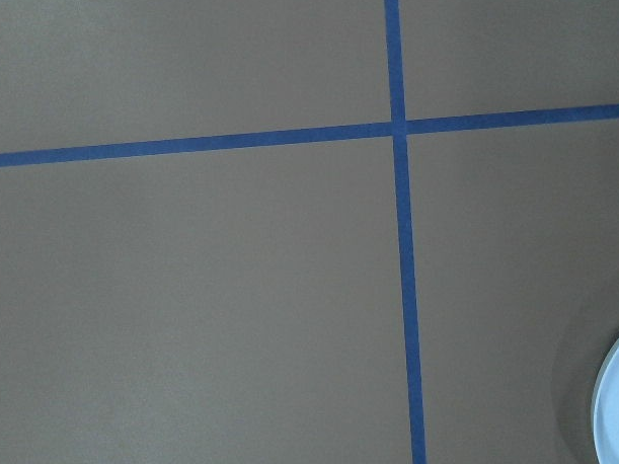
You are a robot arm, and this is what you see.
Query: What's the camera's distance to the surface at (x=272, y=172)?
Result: about 0.343 m
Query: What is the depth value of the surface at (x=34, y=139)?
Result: about 0.354 m
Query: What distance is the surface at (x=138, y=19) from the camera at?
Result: about 0.343 m
